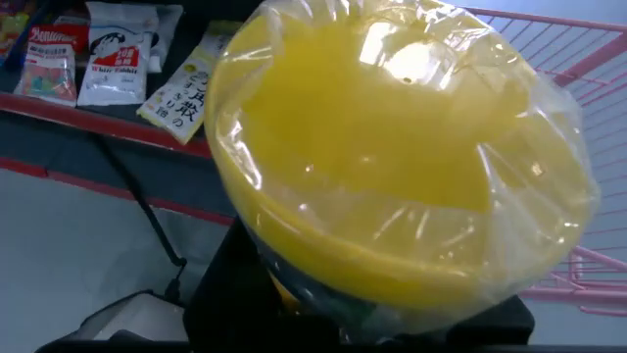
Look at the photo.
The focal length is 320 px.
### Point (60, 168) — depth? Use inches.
40.5 in

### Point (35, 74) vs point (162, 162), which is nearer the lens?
Point (35, 74)

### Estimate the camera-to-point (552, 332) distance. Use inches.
39.5 in

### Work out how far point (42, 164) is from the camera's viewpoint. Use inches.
40.6 in

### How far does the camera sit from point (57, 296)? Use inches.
39.1 in

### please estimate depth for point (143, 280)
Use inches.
39.7 in

